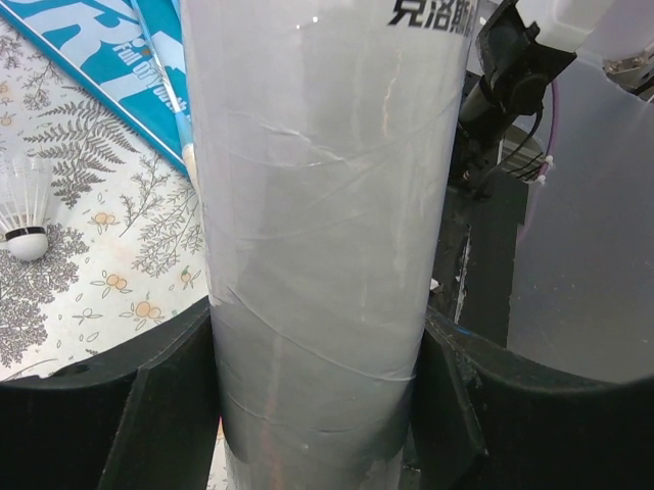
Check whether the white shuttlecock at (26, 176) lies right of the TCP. no
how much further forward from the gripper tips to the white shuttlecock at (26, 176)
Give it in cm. 19.0 cm
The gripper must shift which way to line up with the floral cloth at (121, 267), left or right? left
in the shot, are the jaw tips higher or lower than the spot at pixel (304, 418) higher
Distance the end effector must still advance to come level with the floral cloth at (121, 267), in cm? 12.1 cm
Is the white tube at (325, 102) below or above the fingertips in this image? above
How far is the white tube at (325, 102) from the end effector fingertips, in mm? 92 mm
